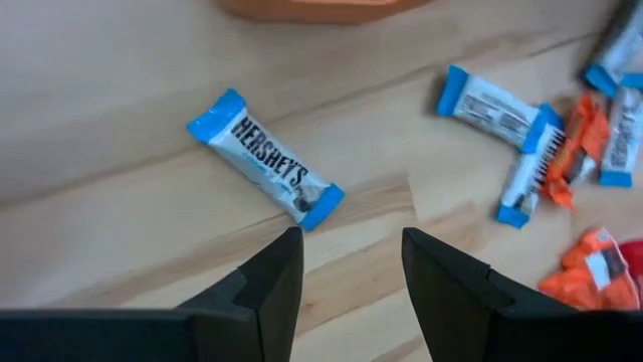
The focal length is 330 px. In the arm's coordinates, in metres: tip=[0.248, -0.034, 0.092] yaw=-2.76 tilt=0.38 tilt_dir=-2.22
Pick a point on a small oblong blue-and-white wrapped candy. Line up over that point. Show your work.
Small oblong blue-and-white wrapped candy: at (265, 159)
Where the gripper would land: (292, 193)
Offset right in the picture ≈ -0.016 m
Offset up in the picture ≈ 0.020 m
Picture right, in the arm's axes = (cos(yaw), sin(yaw)) = (cos(-2.76), sin(-2.76)) = (-0.928, -0.372)
Picture up, in the arm's axes = (-sin(yaw), cos(yaw)) = (0.372, -0.928)
Move = offset right × picture right + offset up × picture up = -0.016 × (-0.928, -0.372) + 0.020 × (0.372, -0.928) = (0.022, -0.013) m
Goal = tip + move = (0.248, -0.034) + (0.022, -0.013) = (0.270, -0.047) m
Length of the move = √(0.022² + (-0.013)²) = 0.026 m
Lined up before moving (within 0.02 m)? 0.026 ≥ 0.02, so no
